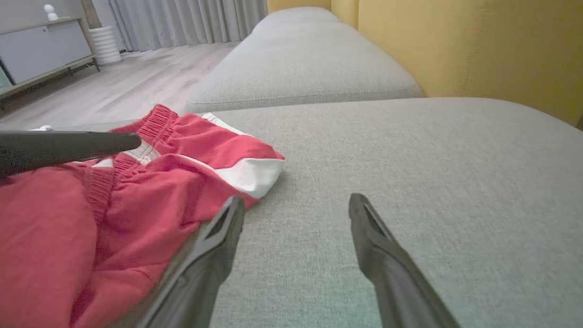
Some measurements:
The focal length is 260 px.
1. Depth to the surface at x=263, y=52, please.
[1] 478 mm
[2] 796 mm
2
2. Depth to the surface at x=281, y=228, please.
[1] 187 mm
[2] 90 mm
1
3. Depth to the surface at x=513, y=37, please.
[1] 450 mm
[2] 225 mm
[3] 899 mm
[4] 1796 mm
1
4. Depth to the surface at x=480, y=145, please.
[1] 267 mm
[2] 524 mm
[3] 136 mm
1
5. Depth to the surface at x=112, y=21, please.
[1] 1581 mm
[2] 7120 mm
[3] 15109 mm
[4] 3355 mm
4
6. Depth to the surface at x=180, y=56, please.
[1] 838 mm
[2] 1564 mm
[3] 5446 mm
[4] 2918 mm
4
